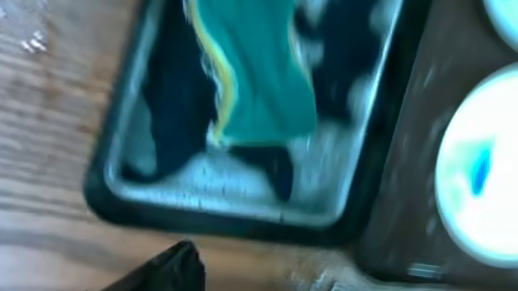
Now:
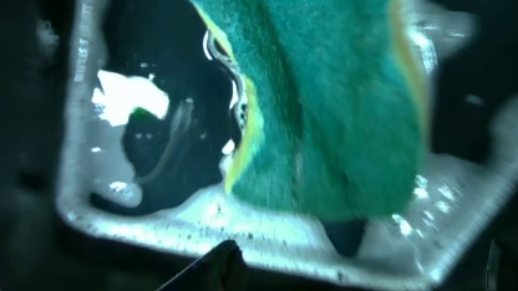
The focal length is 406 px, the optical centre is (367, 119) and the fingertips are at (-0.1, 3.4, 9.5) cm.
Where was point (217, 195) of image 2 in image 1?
[203, 159]
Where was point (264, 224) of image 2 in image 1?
[231, 179]
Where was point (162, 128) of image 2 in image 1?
[173, 116]
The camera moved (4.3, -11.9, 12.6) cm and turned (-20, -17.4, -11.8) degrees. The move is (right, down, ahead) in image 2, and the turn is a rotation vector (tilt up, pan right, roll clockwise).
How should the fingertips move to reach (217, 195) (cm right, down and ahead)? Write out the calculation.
Match in image 1: (203, 159)
Lens distortion: small
With the camera's turn undone = (203, 159) rotated by (20, 17.4, 11.8) degrees = (341, -4)
Shift in y = -4 − 195 = -199 px
Pixels from centre = -4 − 119 = -123 px
Depth = (focal length × move down − pixels from centre × move ahead) ÷ shift = (406 × (-11.9) − (-123) × 12.6) ÷ (-199) = (-4831.4 − (-1549.8)) ÷ (-199) = -3281.6 ÷ (-199) = 16.5 cm
Right of the camera = (x − centre x) × depth ÷ focal length = (217 − 367) × 16.5 ÷ 406 = -6.1 cm
Down from the camera = (y − centre y) × depth ÷ focal length = (195 − 119) × 16.5 ÷ 406 = 3.1 cm
Offset = (right, down, depth) − fingertips = (-6.1, 3.1, 16.5) − (-0.1, 3.4, 9.5) = (-6.0, -0.3, 7.0) cm
Between the fingers? no
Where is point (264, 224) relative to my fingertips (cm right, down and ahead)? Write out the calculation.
Match in image 1: (231, 179)
Lens distortion: small
With the camera's turn undone = (231, 179) rotated by (20, 17.4, 11.8) degrees = (364, 20)
Shift in y = 20 − 224 = -204 px
Pixels from centre = 20 − 119 = -99 px
Depth = (focal length × move down − pixels from centre × move ahead) ÷ shift = (406 × (-11.9) − (-99) × 12.6) ÷ (-204) = (-4831.4 − (-1247.4)) ÷ (-204) = -3584 ÷ (-204) = 17.6 cm
Right of the camera = (x − centre x) × depth ÷ focal length = (264 − 367) × 17.6 ÷ 406 = -4.5 cm
Down from the camera = (y − centre y) × depth ÷ focal length = (224 − 119) × 17.6 ÷ 406 = 4.6 cm
Offset = (right, down, depth) − fingertips = (-4.5, 4.6, 17.6) − (-0.1, 3.4, 9.5) = (-4.4, 1.2, 8.1) cm
Between the fingers? no
